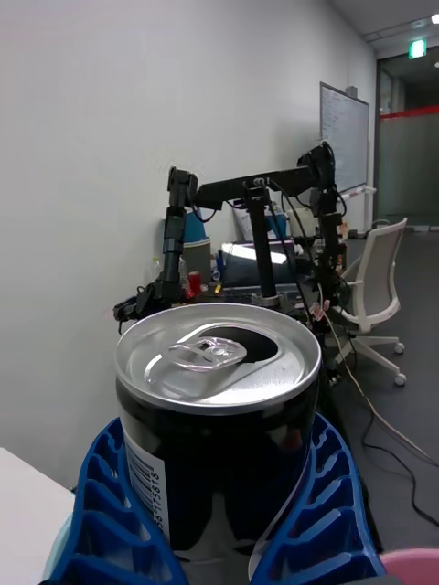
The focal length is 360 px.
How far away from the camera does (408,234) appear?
234.46 inches

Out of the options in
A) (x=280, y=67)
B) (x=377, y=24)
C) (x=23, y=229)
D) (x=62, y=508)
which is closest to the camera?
(x=62, y=508)

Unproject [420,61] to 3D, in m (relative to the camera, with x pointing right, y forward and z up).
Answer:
(3.225, 5.594, 3.689)

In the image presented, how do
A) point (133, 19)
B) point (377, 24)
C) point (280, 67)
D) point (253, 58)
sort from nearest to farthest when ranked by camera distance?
point (133, 19) < point (253, 58) < point (280, 67) < point (377, 24)

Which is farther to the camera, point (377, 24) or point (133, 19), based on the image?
point (377, 24)

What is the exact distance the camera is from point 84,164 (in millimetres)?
1508

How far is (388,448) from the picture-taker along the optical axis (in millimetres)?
1636

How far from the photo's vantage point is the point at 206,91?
2.151 metres

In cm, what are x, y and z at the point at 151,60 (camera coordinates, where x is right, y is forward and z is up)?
(-32.0, 177.2, 117.2)

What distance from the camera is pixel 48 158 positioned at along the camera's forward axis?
4.518 ft

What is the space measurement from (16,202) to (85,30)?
2.623ft

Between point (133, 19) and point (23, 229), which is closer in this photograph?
point (23, 229)

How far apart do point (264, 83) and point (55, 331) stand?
2.409 metres

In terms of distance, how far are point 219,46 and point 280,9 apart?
1090mm

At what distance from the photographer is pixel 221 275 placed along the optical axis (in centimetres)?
187.7

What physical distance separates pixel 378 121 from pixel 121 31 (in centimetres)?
570.8

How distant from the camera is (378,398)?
1.993 m

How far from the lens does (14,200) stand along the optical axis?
1.274 meters

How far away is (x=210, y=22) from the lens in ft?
6.996

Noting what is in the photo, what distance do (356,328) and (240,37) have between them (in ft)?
6.797

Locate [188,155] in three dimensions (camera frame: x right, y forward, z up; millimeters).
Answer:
(-154, 2059, 802)

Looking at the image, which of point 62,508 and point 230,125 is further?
point 230,125

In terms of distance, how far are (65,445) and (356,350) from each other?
174.1cm
